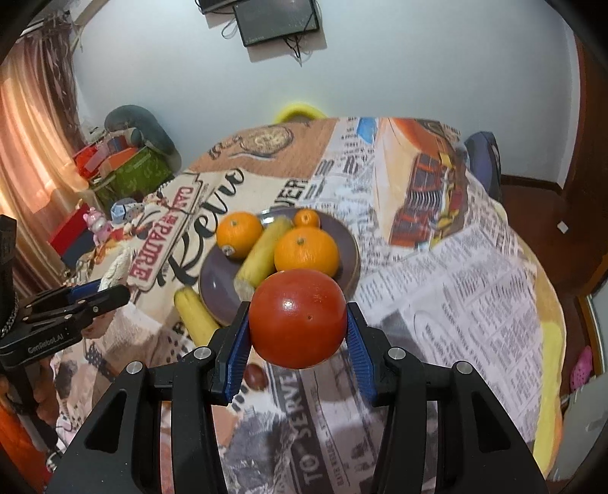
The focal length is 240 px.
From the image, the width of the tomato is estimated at 4.4 centimetres.
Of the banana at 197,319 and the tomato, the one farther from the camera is the banana.
